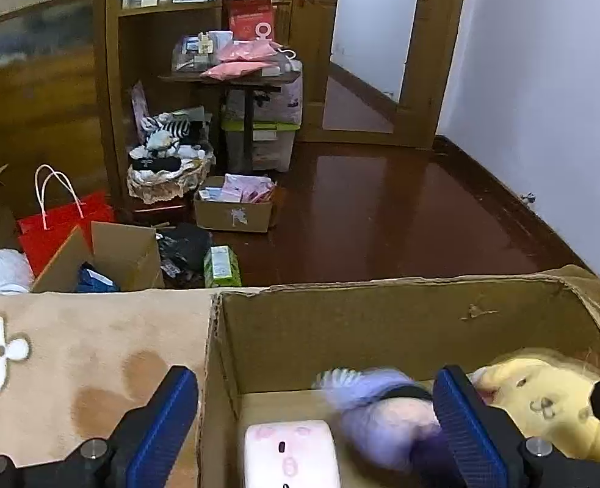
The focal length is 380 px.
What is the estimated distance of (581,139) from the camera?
1.062 metres

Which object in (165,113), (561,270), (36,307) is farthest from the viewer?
(165,113)

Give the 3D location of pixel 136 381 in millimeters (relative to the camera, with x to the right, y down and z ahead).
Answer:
(-132, 107, 267)

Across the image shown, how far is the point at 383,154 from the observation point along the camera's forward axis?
1924 millimetres

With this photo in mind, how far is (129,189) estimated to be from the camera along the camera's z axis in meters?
1.110

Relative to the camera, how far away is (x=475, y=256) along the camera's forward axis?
4.184 ft

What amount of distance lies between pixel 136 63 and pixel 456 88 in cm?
160.3

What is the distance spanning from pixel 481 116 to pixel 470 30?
49.3 centimetres

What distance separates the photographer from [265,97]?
110.1 centimetres

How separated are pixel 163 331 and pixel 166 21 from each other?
120.7 cm

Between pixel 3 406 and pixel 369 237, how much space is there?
118.2cm

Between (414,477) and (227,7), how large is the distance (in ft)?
5.201

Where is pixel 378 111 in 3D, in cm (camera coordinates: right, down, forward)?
(41.7, -72.5, 193.5)

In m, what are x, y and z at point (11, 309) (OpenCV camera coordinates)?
(-0.305, 0.062, 0.307)

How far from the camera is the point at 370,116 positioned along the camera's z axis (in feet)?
6.398

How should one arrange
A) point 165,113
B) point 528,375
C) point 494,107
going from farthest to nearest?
point 494,107
point 165,113
point 528,375

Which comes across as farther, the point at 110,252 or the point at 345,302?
the point at 110,252

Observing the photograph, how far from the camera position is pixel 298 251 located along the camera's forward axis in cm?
117.1

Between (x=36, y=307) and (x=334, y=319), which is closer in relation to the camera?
(x=334, y=319)

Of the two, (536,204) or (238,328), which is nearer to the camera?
(238,328)

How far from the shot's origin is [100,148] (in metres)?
1.136

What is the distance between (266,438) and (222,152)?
1.385 m

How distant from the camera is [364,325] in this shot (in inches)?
9.09
